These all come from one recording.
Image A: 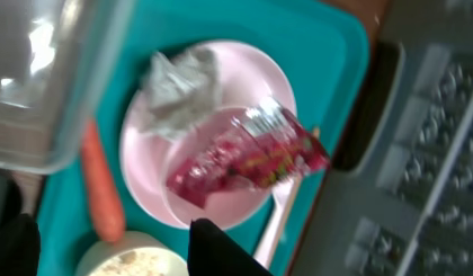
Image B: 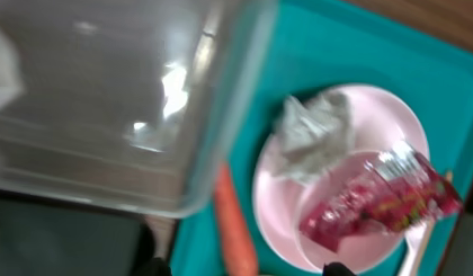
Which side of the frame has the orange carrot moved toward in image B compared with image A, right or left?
Right

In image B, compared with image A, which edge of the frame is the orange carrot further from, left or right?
Left

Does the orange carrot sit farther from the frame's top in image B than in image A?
Yes

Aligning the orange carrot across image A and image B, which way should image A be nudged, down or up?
Down

